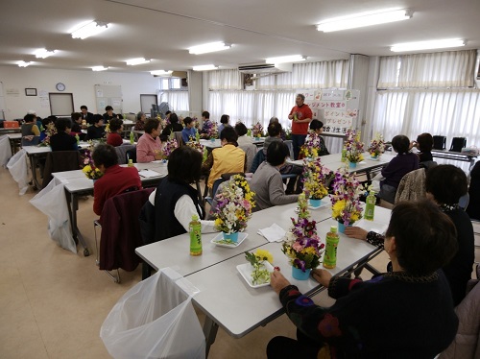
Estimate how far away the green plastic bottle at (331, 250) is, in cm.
161.2
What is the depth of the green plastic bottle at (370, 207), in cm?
230.5
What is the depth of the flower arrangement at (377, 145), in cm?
492.2
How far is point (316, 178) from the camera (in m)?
2.443
